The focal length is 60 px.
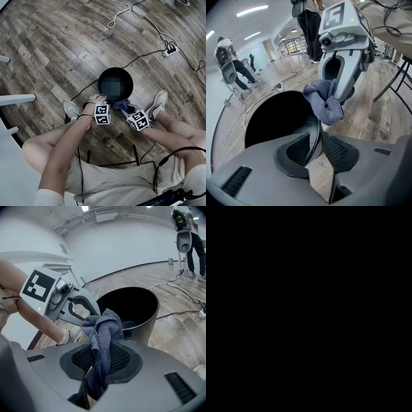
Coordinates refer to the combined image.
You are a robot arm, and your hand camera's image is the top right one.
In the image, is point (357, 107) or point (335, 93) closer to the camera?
point (335, 93)

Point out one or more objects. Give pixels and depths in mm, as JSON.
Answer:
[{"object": "trash bin", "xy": [273, 117], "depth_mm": 211}]

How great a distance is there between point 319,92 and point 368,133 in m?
0.386

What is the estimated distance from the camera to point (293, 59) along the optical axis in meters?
1.908

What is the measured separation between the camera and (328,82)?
10.0 cm

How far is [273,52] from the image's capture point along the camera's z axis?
3.766m

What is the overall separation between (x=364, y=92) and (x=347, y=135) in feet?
1.318

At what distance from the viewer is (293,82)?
0.755 metres

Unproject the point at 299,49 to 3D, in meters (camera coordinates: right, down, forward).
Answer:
(-0.604, -2.863, 2.657)

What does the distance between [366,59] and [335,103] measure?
0.386 feet

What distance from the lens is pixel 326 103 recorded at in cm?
9.2

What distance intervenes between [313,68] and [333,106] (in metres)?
1.008

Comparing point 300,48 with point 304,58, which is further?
point 300,48

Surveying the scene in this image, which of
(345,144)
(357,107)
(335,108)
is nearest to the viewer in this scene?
(345,144)

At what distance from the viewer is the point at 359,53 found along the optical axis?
0.057 m

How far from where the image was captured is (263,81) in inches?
49.92

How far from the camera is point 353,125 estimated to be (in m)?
0.283

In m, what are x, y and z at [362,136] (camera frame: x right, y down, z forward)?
(0.284, 0.187, 0.228)
